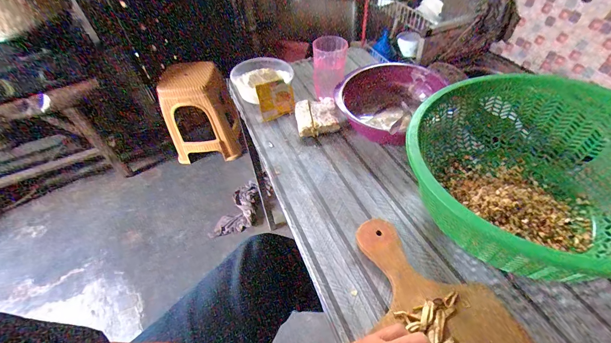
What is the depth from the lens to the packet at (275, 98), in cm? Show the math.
Edges: (270, 82), (278, 117)
Physical size parallel to the image plane ≈ 8.1 cm
Apparent size = √((278 − 270)² + (117 − 82)²) = 36 px
Focal length ≈ 280 px
Distance from the camera = focal length × physical size / apparent size = 280 × 8.1 / 36 = 63.0 cm
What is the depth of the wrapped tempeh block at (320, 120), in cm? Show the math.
Edges: (295, 118), (337, 110)
Physical size parallel to the image plane ≈ 9.3 cm
Apparent size = √((337 − 295)² + (118 − 110)²) = 43 px
Distance from the camera = focal length × physical size / apparent size = 280 × 9.3 / 43 = 60.6 cm
